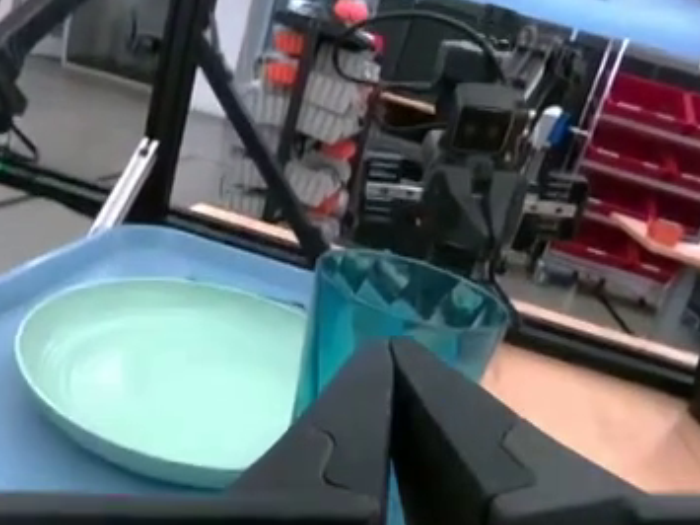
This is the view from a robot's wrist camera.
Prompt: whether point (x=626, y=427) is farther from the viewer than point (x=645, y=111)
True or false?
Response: false

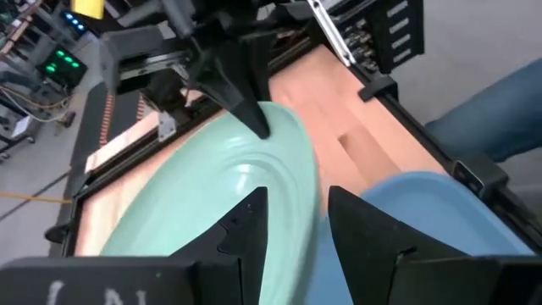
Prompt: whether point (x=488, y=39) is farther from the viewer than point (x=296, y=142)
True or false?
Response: true

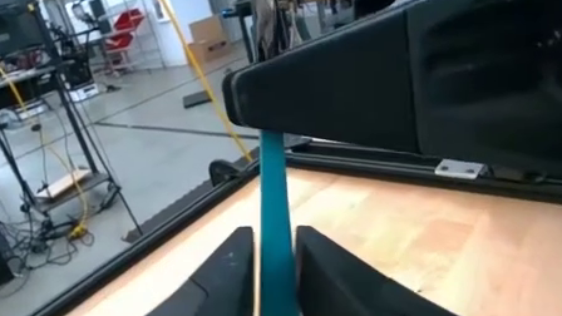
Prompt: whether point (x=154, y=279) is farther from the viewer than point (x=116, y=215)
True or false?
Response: false

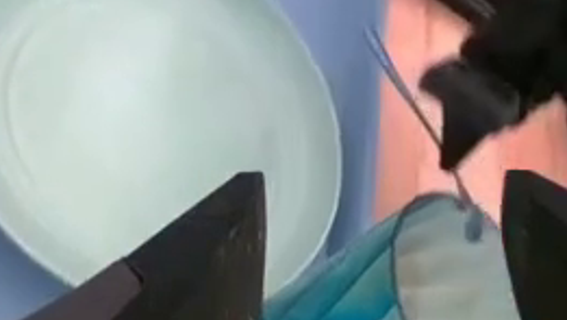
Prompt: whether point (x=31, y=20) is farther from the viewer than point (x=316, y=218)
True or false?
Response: false

